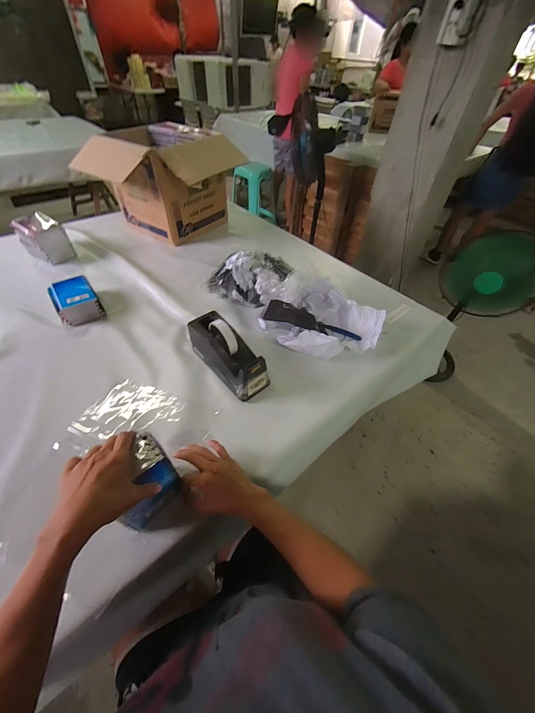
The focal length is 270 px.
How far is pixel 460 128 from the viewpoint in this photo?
97.4cm

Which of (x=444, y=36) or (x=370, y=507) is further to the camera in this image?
(x=370, y=507)

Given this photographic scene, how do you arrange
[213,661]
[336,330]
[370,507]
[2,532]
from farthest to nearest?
[370,507] → [336,330] → [2,532] → [213,661]

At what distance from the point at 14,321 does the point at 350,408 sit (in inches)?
33.11

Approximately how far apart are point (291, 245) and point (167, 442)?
2.776ft

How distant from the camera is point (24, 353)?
2.051 ft

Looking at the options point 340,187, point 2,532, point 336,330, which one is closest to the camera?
point 2,532

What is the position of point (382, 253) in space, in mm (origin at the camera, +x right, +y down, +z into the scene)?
(586, -526, 1383)

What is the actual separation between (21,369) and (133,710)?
2.061 feet

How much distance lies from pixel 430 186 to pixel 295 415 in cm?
115.2

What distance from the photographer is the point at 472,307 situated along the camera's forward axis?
1359 mm

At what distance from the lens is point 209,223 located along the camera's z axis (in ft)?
3.523

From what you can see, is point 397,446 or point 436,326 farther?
point 397,446

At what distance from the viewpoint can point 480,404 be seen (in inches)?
55.50

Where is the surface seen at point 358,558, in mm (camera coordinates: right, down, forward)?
(347, 774, 1035)

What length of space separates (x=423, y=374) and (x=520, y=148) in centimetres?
192.5

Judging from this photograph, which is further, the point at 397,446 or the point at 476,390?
the point at 476,390

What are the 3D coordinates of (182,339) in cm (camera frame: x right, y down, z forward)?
(-21.6, -4.4, 68.5)

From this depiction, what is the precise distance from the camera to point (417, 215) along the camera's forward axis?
3.844ft

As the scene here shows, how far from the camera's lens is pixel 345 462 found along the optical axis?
1260 mm

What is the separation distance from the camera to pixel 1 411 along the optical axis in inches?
20.70

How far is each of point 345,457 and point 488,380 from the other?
1204mm

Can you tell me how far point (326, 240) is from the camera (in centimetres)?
233.9
